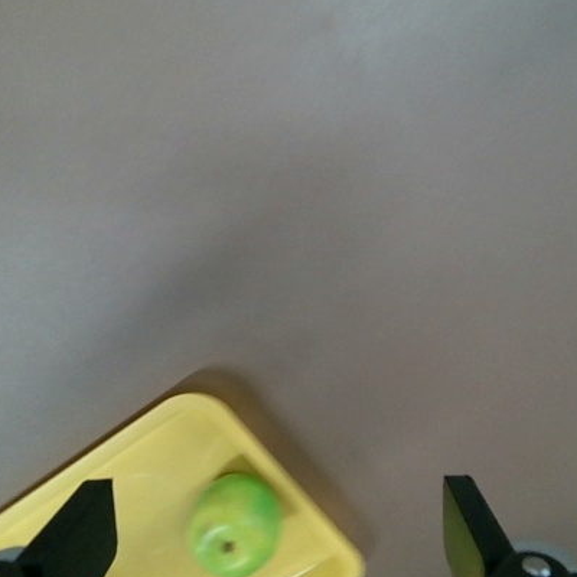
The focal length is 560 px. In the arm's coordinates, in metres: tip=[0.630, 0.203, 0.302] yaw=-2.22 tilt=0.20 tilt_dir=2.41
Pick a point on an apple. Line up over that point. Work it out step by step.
Apple: pixel (235, 525)
Spot straight below the gripper: (304, 240)
Offset right in the image ≈ -0.061 m
Offset up in the image ≈ -0.231 m
Image right, in the arm's axes = (cos(yaw), sin(yaw)) = (cos(-2.22), sin(-2.22)) = (-0.605, -0.797)
Image up, in the arm's axes = (-sin(yaw), cos(yaw)) = (0.797, -0.605)
Move = offset right * image right + offset up * image up = -0.061 * (-0.605, -0.797) + (-0.231) * (0.797, -0.605) = (-0.147, 0.188) m
Target = tip + move = (0.630, 0.203) + (-0.147, 0.188) = (0.483, 0.391) m
Length of the move = sqrt((-0.147)^2 + 0.188^2) = 0.239 m
Lined up already (within 0.02 m)? 0.239 >= 0.02, so no
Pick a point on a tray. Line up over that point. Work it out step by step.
Tray: pixel (162, 463)
Spot straight below the gripper: (304, 240)
Offset right in the image ≈ -0.137 m
Offset up in the image ≈ -0.212 m
Image right, in the arm's axes = (cos(yaw), sin(yaw)) = (cos(-2.22), sin(-2.22)) = (-0.605, -0.797)
Image up, in the arm's axes = (-sin(yaw), cos(yaw)) = (0.797, -0.605)
Move = offset right * image right + offset up * image up = -0.137 * (-0.605, -0.797) + (-0.212) * (0.797, -0.605) = (-0.086, 0.237) m
Target = tip + move = (0.630, 0.203) + (-0.086, 0.237) = (0.544, 0.440) m
Length of the move = sqrt((-0.086)^2 + 0.237^2) = 0.252 m
Lined up already (within 0.02 m)? 0.252 >= 0.02, so no
